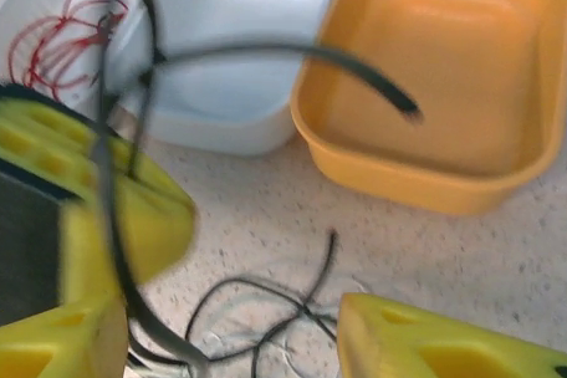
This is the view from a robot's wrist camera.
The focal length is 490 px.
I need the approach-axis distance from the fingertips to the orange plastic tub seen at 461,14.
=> About 36.4 centimeters, forward only.
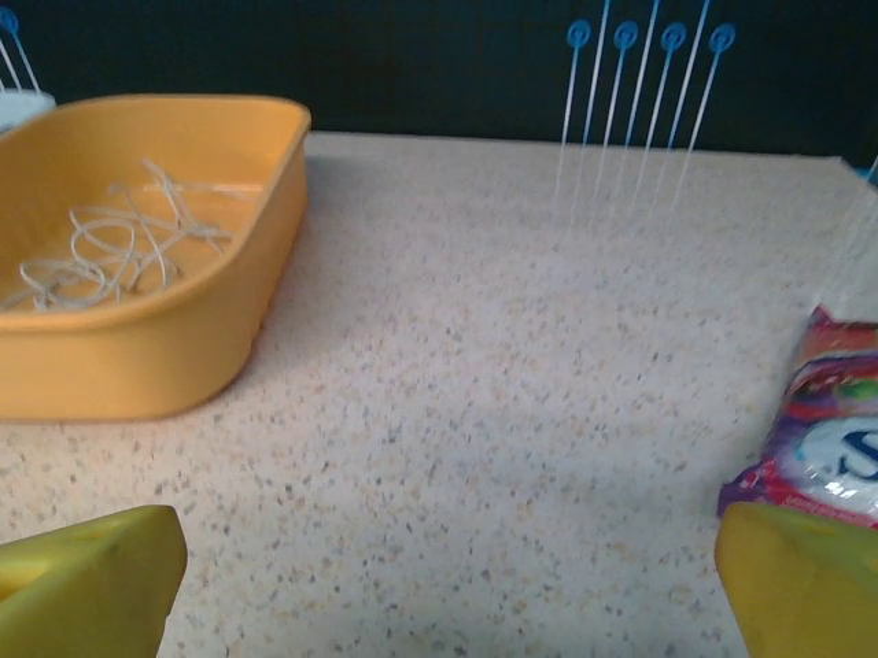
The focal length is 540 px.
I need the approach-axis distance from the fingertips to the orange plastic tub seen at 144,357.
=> About 10.5 centimeters, forward only.
